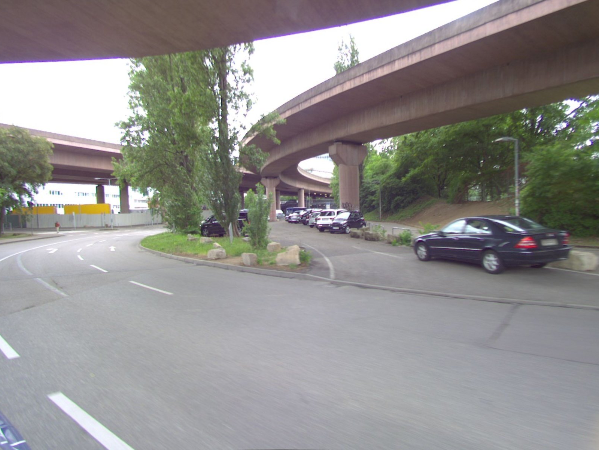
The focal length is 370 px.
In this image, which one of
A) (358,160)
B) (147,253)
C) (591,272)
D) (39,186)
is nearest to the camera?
(591,272)

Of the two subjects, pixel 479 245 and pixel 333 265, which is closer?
pixel 479 245

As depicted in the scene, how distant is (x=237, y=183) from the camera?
21.6 metres

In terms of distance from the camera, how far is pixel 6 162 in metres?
37.0

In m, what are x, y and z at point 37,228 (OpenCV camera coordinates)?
(-47.28, 0.54, 65.39)

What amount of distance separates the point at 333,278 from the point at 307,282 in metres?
0.79

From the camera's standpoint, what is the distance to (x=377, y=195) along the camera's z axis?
4713 centimetres

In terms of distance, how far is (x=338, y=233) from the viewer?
27.1m

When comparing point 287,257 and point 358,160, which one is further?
point 358,160

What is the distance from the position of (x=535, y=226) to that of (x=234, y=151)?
15.6 meters

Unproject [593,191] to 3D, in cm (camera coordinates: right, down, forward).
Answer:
(1097, -123, 1442)

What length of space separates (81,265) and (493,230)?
597 inches

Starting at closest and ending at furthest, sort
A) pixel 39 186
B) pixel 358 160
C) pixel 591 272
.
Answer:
1. pixel 591 272
2. pixel 358 160
3. pixel 39 186

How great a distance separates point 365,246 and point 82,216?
6982 centimetres

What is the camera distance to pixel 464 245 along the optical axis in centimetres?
1063

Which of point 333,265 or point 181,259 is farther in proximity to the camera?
point 181,259

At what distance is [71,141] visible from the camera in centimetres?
5730

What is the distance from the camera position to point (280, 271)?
11419 millimetres

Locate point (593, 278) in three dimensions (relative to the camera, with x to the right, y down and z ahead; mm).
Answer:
(6401, 1128, 8426)

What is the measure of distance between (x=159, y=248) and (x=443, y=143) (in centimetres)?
2776

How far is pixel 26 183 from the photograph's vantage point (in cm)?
4207

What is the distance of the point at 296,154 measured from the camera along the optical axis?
46974mm

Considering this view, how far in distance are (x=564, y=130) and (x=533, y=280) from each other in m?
25.9
